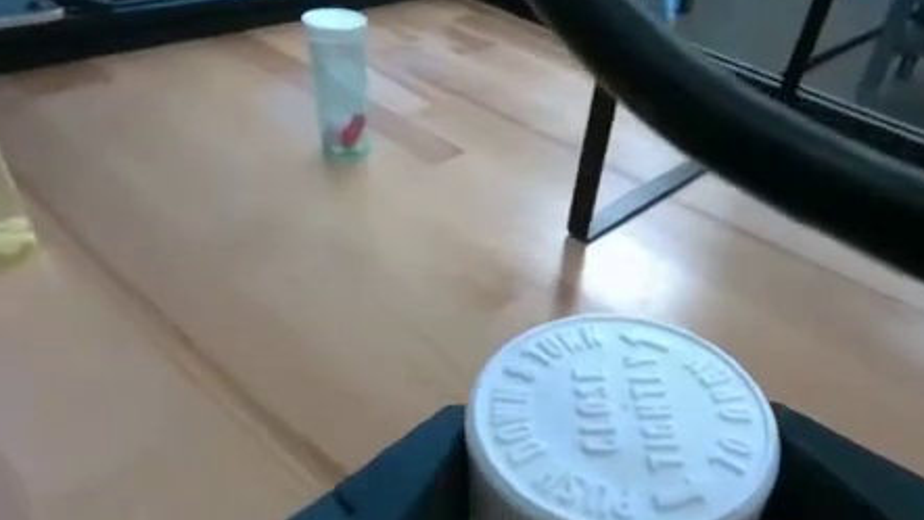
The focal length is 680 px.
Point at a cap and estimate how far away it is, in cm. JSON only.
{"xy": [621, 445], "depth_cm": 8.7}
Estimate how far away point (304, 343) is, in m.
0.226
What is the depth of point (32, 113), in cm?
31.8
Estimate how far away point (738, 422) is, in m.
0.091
